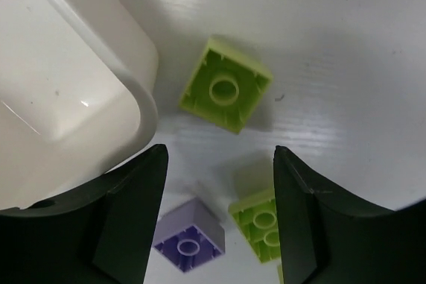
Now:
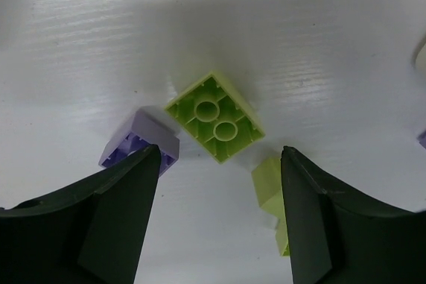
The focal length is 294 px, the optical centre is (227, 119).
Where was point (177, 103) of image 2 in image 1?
[241, 208]
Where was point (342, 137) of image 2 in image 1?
hidden
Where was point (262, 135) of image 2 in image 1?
hidden
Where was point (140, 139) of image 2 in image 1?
[197, 231]
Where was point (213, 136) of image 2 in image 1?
[262, 239]
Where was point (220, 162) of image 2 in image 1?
[262, 262]
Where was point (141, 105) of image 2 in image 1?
[198, 193]
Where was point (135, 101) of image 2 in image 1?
[195, 189]
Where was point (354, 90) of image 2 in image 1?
hidden
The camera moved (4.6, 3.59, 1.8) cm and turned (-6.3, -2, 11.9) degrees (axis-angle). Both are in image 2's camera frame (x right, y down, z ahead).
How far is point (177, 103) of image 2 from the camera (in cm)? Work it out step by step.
In image 1: (241, 208)
Lens distortion: small
Corrected for the turn = (241, 208) rotated by (6.3, 2, -11.9) degrees = (265, 168)
Shift in x = 265 − 177 = 88 px
Pixels from centre = 265 − 227 = 38 px
Depth = (focal length × move right − pixels from centre × move ahead) / shift = (294 × 4.6 − 38 × 1.8) / 88 = (1352.4 − 68.4) / 88 = 1284 / 88 = 14.6 cm
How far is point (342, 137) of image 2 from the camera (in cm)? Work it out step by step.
In image 1: hidden, so can't triangulate
Estimated depth ≈ 19.4 cm
